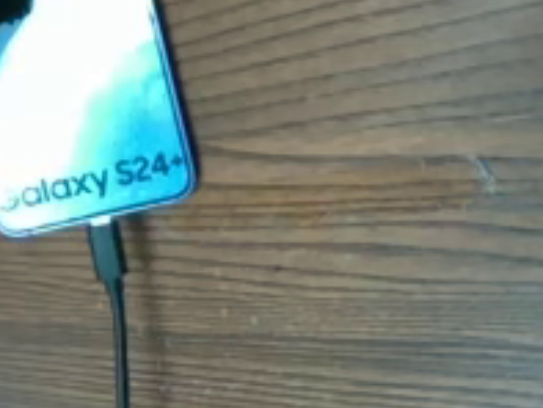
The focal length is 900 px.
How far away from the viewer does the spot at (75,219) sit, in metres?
~0.345 metres
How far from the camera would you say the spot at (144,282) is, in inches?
~14.1 inches
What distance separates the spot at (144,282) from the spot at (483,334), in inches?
~5.3 inches
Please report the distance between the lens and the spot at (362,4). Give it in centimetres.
~28.4 centimetres
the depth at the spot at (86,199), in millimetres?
~341 millimetres
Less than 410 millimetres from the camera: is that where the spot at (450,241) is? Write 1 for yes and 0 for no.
1
